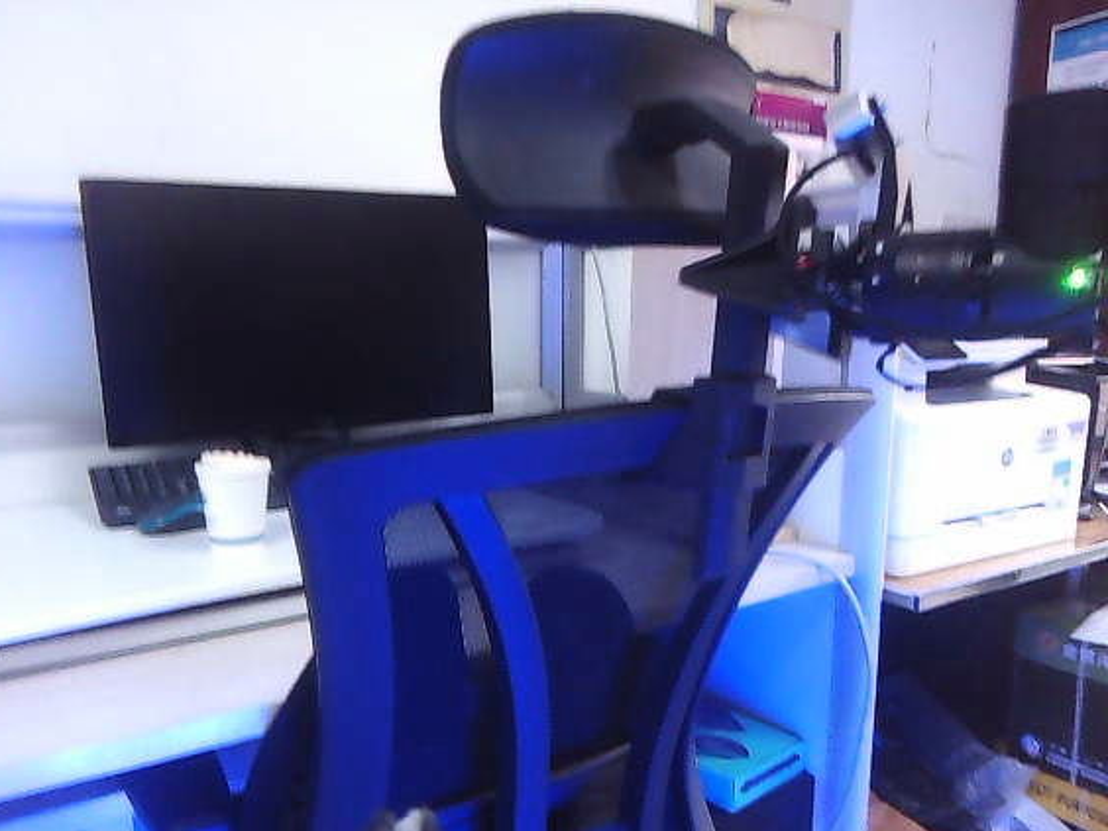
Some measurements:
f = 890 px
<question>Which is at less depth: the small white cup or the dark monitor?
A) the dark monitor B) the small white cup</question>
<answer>B</answer>
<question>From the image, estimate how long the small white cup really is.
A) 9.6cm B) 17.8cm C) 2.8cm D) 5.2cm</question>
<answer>A</answer>
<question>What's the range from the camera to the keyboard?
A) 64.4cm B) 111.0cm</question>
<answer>B</answer>
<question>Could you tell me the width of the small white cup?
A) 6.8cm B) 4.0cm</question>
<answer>A</answer>
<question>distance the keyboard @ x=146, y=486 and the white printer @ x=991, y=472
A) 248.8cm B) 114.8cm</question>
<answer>B</answer>
